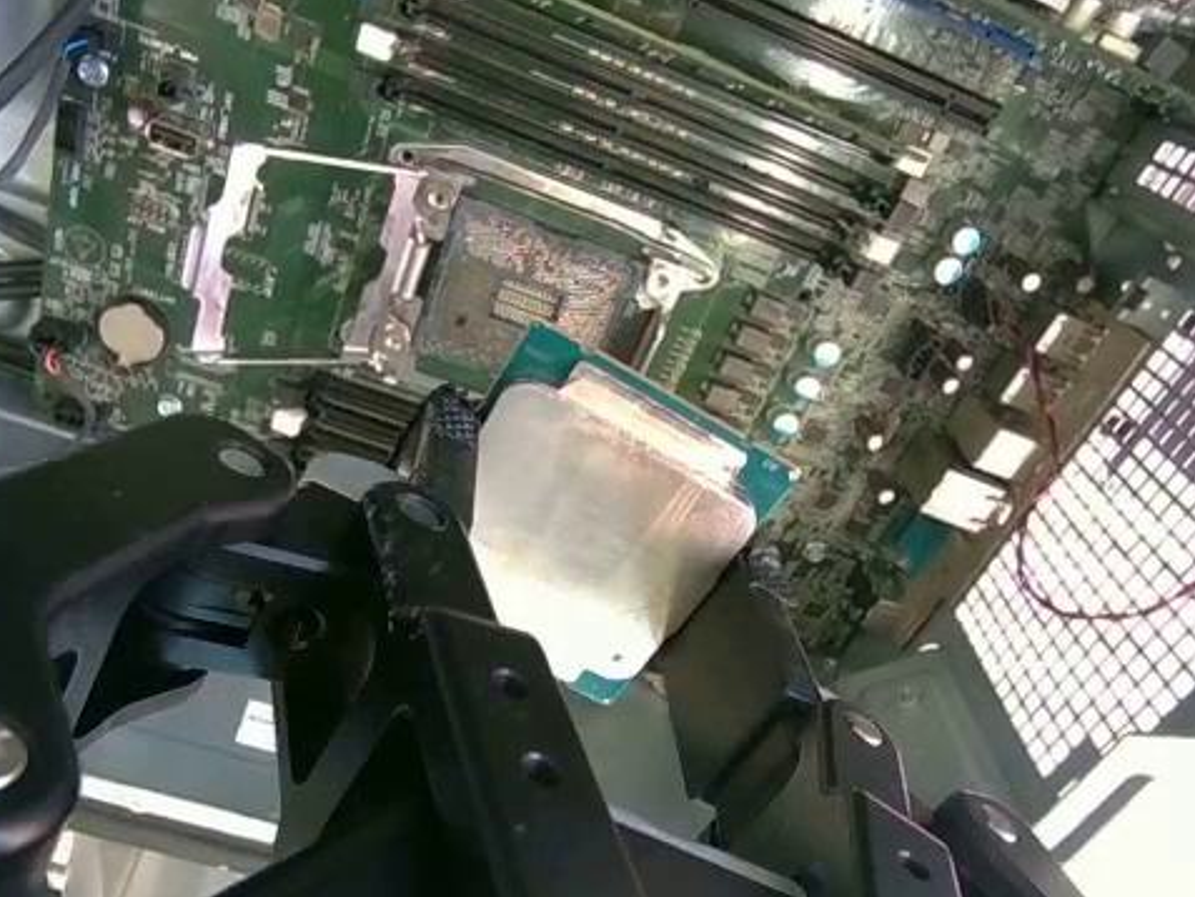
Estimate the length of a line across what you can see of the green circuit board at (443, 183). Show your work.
True span: about 27.4 cm
Endpoints: (112, 76), (996, 362)
Span in pixels = sqrt((996 - 112)^2 + (362 - 76)^2) = 929 px
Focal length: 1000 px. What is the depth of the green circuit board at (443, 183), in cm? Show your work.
Depth = focal length * true span / span in pixels = 1000 * 27.4 / 929 = 29.5 cm
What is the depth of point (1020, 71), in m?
0.264
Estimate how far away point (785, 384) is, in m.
0.319
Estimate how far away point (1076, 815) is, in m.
0.241
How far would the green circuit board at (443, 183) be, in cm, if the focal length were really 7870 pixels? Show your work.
Depth = focal length * true span / span in pixels = 7870 * 27.4 / 929 = 232.1 cm
